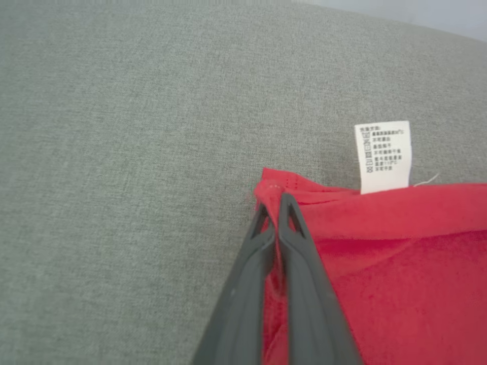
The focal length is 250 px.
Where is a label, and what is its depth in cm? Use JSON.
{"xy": [384, 155], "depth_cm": 11.2}
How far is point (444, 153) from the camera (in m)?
0.161
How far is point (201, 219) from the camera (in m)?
0.130
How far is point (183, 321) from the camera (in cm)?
11.1
